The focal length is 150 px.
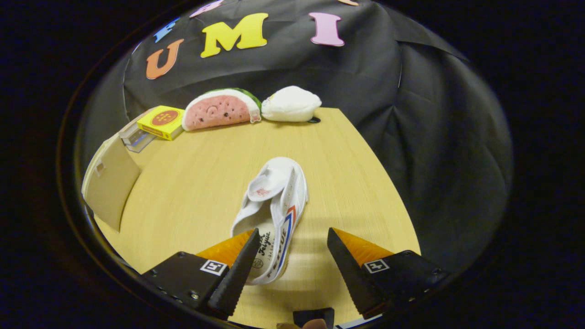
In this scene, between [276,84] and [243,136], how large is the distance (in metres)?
0.427

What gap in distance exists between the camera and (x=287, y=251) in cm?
16.8

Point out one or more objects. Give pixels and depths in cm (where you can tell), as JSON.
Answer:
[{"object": "white shoe", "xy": [274, 210]}, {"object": "clear plastic case", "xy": [135, 137]}, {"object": "small yellow box", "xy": [162, 121]}, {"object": "plush watermelon slice", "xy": [219, 109], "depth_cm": 39.6}, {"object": "cream-coloured storage box", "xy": [109, 183]}, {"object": "white plush toy", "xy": [290, 104], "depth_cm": 40.1}]

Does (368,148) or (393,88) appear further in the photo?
(393,88)

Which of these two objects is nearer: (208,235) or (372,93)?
(208,235)

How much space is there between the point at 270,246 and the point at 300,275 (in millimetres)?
62

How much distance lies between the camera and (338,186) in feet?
0.848

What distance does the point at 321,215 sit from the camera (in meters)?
0.214

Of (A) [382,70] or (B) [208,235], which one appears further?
(A) [382,70]

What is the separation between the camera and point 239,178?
0.908ft

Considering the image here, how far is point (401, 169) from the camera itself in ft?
2.071

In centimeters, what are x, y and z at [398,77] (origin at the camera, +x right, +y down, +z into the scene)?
(59.4, -59.9, 53.2)

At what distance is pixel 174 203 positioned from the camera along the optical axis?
0.715 feet

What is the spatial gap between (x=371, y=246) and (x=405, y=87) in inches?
34.40

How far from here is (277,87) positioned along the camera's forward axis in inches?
24.51

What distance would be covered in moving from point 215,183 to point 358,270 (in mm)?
291

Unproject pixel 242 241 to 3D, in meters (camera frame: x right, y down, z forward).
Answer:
(-0.050, 0.078, 0.112)

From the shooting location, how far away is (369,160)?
31.3 cm
